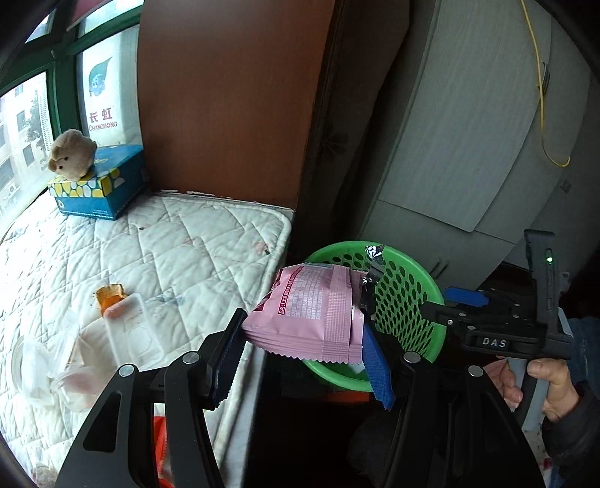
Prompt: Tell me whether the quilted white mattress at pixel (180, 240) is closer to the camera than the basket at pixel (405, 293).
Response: Yes.

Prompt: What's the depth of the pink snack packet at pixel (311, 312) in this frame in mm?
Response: 112 mm.

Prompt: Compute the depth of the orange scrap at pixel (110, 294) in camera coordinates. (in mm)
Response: 209 mm.

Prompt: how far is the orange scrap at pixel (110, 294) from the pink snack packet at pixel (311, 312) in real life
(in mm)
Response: 257 mm.

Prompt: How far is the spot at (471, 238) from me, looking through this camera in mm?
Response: 644 mm.

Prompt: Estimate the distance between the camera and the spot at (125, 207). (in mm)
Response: 335 mm.

